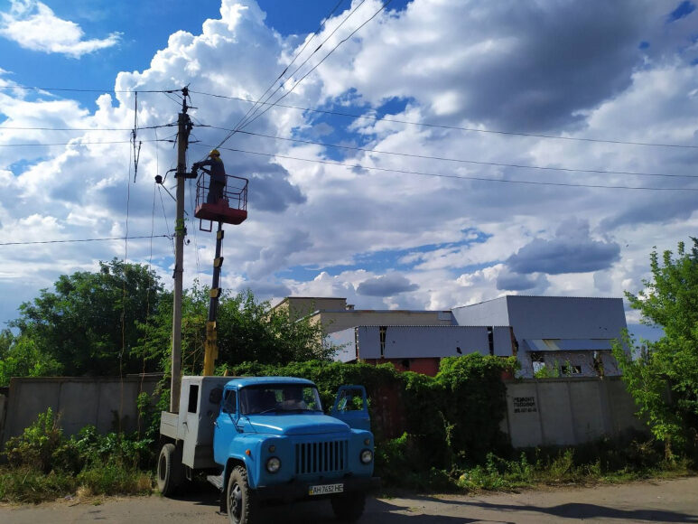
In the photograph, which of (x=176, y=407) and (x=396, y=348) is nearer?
(x=176, y=407)

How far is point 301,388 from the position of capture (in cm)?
879

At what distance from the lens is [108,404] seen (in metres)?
13.7

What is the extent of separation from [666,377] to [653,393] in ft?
2.62

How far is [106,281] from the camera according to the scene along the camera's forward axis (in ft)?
117

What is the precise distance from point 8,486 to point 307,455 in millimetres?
6780

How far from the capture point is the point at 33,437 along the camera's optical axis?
461 inches

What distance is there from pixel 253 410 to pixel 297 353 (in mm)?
9820

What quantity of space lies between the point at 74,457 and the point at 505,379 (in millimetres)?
11167

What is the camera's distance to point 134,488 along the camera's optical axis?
10.5 metres

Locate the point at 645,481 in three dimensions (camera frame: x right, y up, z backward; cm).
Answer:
(692, -512, -1198)

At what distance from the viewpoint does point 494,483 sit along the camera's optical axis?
11236 mm

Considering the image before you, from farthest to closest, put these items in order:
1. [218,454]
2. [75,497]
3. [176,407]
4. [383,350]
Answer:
[383,350] > [176,407] > [75,497] > [218,454]

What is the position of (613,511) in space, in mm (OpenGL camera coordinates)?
(4687, -4426, -9089)

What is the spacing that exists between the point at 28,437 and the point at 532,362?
32696 mm

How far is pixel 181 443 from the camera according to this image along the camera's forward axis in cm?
994

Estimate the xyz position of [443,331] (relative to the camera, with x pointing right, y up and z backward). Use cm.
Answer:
(585, -428, -3168)

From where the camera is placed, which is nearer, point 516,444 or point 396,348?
point 516,444

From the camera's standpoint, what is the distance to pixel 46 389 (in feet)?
43.1

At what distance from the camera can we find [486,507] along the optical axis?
955 centimetres

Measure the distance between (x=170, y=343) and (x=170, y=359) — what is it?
1185mm

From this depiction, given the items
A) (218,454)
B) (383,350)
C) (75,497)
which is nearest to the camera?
(218,454)

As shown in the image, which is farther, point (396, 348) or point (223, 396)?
point (396, 348)
